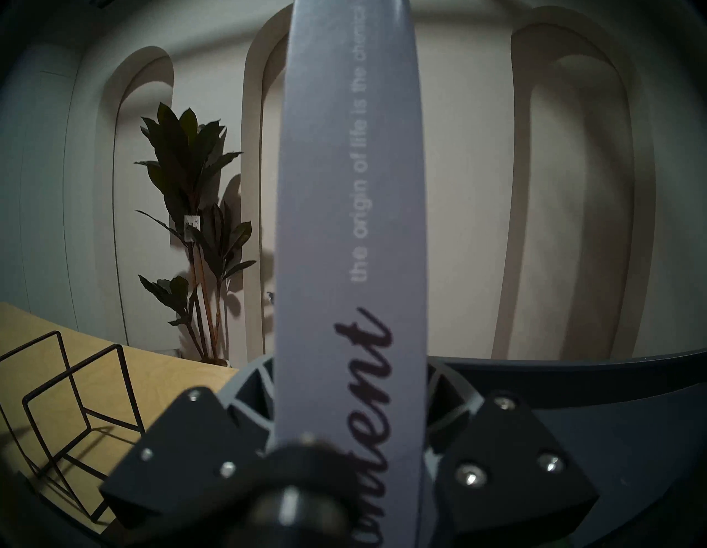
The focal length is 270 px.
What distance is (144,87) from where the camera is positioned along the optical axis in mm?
1572

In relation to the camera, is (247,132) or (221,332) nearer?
(247,132)

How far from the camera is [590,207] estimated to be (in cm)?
119.0

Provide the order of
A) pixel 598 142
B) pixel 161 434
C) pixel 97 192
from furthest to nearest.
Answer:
pixel 97 192, pixel 598 142, pixel 161 434

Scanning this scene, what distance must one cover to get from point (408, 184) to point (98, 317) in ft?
8.531

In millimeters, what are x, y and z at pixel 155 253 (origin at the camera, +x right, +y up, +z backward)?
(-1347, 138, -1737)

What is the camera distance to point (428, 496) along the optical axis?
0.180 ft

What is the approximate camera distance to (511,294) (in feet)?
4.430

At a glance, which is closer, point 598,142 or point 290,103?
point 290,103

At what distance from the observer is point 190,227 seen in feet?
4.040

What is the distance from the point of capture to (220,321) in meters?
1.507

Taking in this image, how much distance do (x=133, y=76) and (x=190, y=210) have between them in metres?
1.443

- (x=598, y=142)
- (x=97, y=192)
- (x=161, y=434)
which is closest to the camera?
(x=161, y=434)

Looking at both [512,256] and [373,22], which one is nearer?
[373,22]

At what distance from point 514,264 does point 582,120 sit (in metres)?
0.850

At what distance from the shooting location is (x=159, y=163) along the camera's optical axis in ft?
3.460

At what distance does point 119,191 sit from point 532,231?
2.710 m

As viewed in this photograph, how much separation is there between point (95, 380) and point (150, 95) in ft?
6.910

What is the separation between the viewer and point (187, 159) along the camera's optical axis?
1.120m

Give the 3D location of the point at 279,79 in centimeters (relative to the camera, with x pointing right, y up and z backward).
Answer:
(-39.7, 109.7, -139.5)

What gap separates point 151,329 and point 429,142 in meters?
2.235

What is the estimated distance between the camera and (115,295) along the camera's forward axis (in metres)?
1.860

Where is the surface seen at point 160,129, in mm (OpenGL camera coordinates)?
(-813, 616, -1012)
